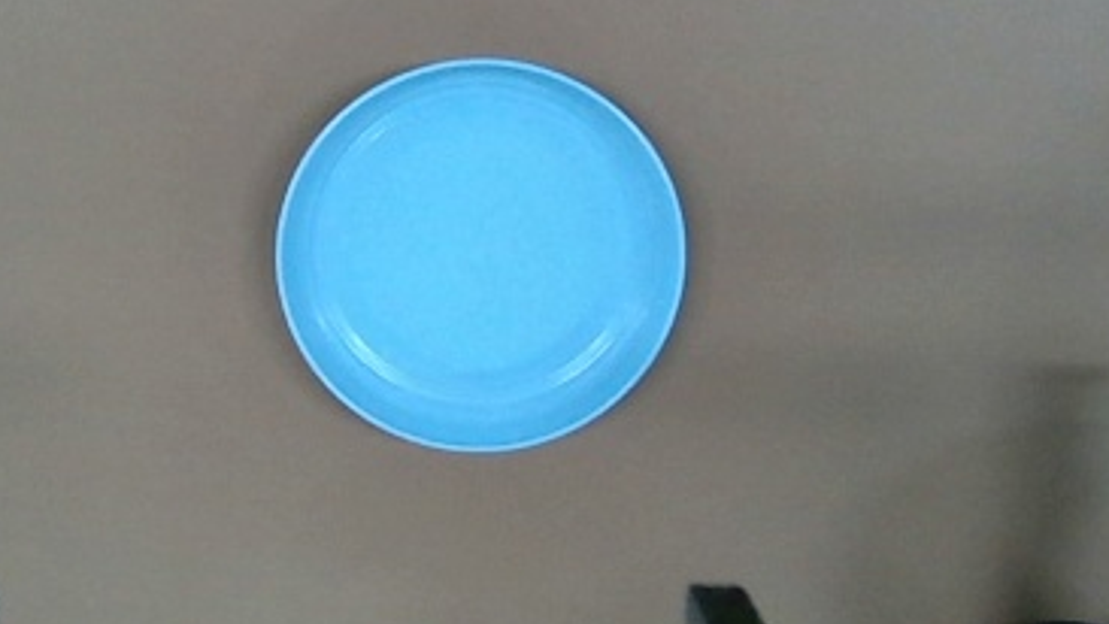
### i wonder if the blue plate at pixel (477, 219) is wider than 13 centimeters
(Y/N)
Y

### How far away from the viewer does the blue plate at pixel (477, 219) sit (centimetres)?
58.3 centimeters

